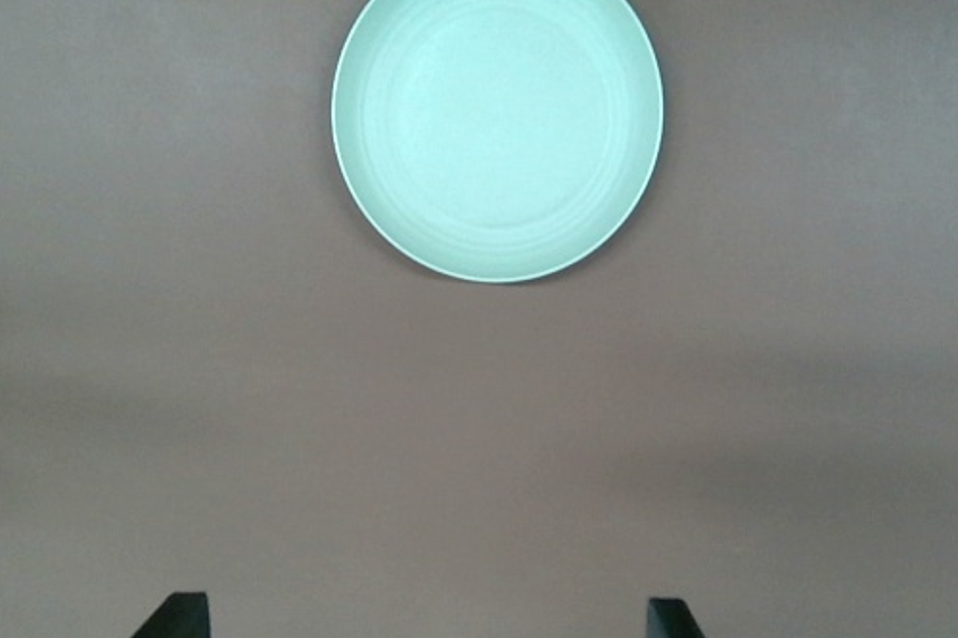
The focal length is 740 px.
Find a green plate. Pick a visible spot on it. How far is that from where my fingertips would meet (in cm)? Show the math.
Where the fingertips would meet: at (435, 613), depth ≈ 16.4 cm
Green plate: at (499, 106), depth ≈ 52.7 cm
Forward = object depth − fingertip depth = 52.7 − 16.4 = 36.3 cm
Right of the fingertips ≈ 2.2 cm
Down from the fingertips ≈ -22.9 cm
Total distance = √(forward² + right² + down²) = √(36.3² + 2.2² + (-22.9)²) = 43.0 cm
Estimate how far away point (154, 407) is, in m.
0.590
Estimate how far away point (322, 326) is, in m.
0.569
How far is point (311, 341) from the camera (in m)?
0.572
